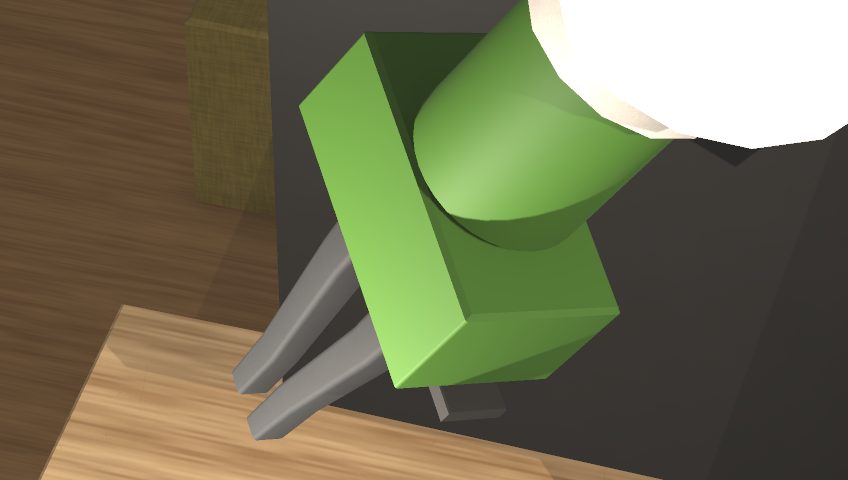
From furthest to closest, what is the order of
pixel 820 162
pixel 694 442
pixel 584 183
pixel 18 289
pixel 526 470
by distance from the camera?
pixel 18 289, pixel 526 470, pixel 694 442, pixel 820 162, pixel 584 183

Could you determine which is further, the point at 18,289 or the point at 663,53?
the point at 18,289

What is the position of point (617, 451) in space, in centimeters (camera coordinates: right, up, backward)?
(8.2, -9.0, -140.1)

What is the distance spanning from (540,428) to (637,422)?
45 mm

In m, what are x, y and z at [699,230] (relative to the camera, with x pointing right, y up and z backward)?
(0.108, 0.004, -1.298)

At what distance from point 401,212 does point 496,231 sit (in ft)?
0.108

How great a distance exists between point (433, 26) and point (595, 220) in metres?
0.108

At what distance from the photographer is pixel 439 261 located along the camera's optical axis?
0.988m

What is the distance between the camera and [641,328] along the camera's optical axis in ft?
4.415

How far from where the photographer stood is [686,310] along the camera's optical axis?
133.1 centimetres

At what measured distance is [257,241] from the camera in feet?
9.048

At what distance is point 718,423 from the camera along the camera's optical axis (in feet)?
4.498

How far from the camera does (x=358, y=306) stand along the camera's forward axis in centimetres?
138.6

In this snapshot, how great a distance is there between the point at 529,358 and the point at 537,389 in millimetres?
369

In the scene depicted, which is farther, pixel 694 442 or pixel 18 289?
pixel 18 289

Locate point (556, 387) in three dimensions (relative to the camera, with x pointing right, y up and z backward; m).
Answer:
(0.055, -0.062, -1.385)

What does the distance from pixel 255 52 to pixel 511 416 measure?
127.5 cm

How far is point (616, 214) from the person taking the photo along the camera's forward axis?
130.5cm

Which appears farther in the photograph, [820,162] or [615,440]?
[615,440]

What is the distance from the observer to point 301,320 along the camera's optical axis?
3.581ft

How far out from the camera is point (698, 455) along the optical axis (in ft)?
4.554

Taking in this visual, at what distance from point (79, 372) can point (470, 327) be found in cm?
169.6

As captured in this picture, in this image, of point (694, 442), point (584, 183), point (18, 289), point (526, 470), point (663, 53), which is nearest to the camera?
point (663, 53)
